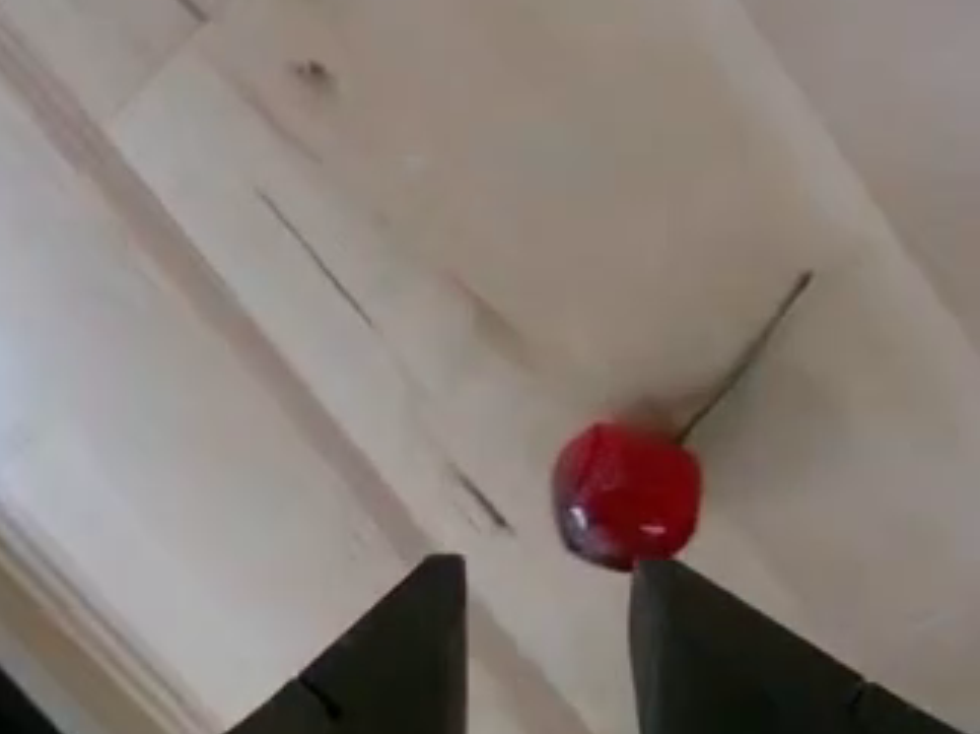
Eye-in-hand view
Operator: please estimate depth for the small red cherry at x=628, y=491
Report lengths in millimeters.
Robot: 146 millimeters.
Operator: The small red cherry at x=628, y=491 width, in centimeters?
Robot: 2.2 centimeters.
